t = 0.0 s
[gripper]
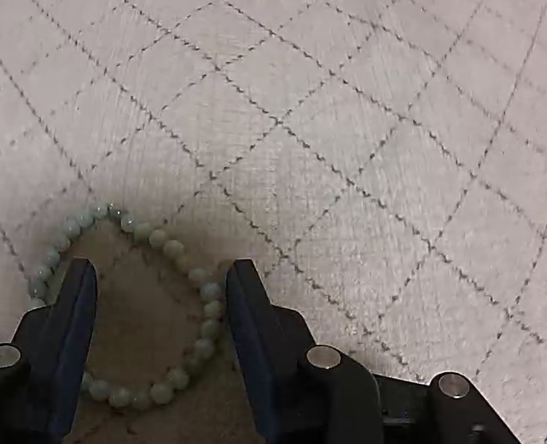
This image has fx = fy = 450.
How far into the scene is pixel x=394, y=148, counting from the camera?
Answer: 15.3 centimetres
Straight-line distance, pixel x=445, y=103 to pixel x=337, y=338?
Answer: 9.9 centimetres
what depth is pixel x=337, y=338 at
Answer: 12.3 centimetres
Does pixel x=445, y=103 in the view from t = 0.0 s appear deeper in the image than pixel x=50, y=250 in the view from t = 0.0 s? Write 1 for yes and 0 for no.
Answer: 1
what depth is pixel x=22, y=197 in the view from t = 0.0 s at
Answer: 13.6 centimetres
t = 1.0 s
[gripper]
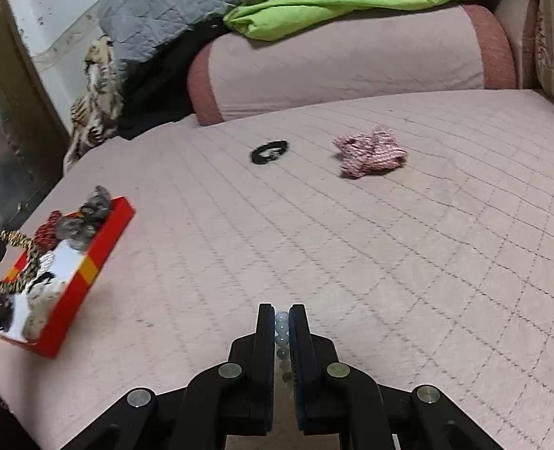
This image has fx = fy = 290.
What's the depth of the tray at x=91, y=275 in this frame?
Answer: 31.7 centimetres
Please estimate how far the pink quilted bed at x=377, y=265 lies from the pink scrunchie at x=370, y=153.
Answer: 14.7 centimetres
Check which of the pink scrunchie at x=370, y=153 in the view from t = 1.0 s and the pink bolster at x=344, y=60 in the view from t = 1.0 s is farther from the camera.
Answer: The pink bolster
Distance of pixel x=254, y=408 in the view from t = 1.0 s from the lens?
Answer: 6.6 centimetres
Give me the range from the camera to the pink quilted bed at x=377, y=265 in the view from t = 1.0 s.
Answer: 23.0 centimetres
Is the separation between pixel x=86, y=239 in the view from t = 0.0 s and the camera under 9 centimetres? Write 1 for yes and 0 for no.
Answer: 0
